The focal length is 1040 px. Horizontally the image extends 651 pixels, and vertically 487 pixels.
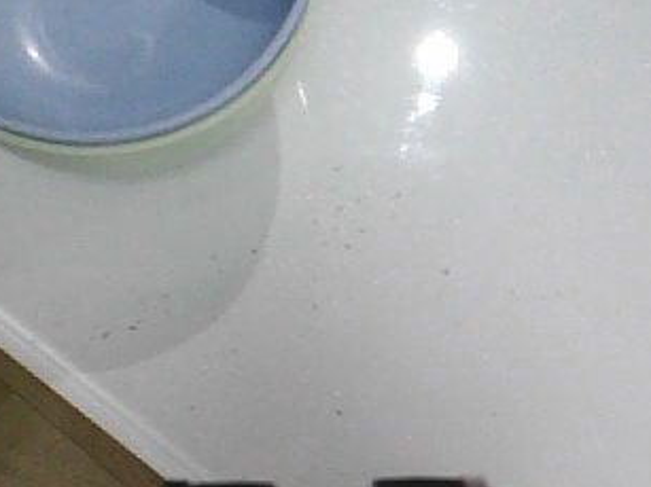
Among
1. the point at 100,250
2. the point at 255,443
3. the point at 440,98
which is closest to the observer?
the point at 255,443

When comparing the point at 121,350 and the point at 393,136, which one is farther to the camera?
the point at 393,136

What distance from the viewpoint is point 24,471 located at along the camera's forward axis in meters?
1.095

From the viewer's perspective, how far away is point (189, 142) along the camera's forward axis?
1.021 ft

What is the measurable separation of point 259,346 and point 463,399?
69 millimetres

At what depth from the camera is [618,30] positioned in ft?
1.298

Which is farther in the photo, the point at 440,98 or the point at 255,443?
the point at 440,98

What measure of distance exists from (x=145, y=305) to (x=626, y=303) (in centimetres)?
16.1

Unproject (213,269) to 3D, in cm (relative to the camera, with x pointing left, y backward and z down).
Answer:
(3.8, -35.1, 0.9)

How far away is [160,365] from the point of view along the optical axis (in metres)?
0.338

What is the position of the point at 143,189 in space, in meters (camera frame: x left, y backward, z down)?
(0.063, -0.361, -0.019)

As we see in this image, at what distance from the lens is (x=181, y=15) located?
1.193 feet

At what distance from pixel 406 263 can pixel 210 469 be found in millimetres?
95

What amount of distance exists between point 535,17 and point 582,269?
0.331ft

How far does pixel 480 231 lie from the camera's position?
36.1 cm

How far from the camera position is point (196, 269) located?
351mm

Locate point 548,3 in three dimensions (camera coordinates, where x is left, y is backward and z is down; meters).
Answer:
(-0.083, -0.398, -0.090)

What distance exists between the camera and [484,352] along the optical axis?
34.5 cm

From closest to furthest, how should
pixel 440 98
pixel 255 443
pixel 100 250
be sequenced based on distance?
1. pixel 255 443
2. pixel 100 250
3. pixel 440 98

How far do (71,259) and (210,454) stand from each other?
0.268ft

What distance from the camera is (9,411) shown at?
1118 mm

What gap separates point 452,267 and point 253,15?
10.8 centimetres

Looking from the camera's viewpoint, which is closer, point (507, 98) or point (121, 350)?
point (121, 350)
